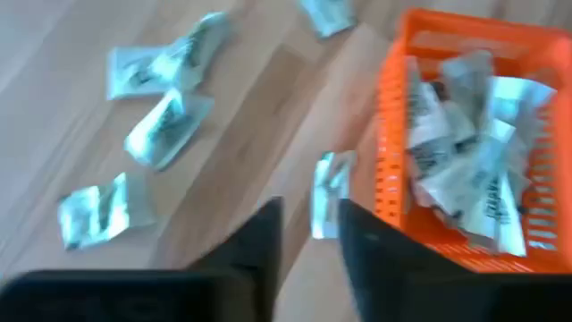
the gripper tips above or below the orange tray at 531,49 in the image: below
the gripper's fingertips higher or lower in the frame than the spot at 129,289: higher
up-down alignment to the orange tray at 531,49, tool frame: up 6.1 centimeters
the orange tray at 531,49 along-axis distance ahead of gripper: 10.4 centimeters
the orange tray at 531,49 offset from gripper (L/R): right 14.8 centimeters
